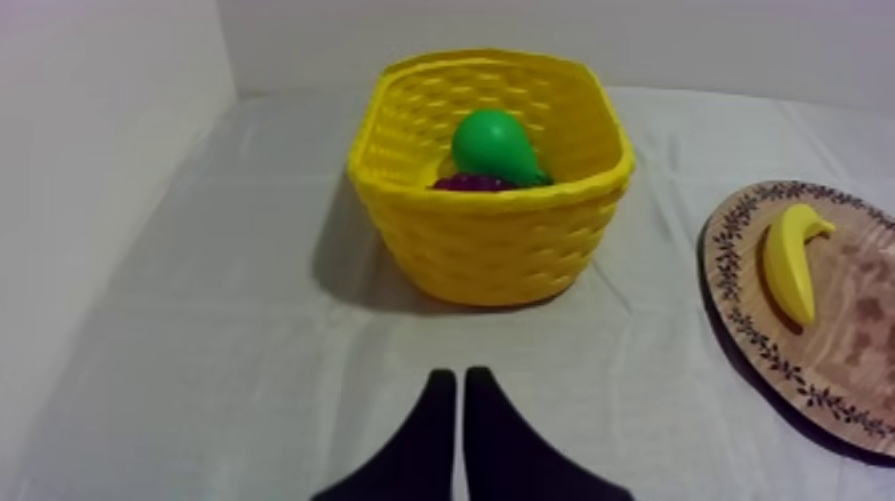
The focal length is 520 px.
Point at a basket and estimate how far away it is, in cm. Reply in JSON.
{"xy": [492, 249], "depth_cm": 31.0}
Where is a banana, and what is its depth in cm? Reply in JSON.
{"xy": [797, 225], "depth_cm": 35.4}
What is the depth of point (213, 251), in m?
0.444
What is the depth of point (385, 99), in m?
0.423
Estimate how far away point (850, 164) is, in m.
0.462
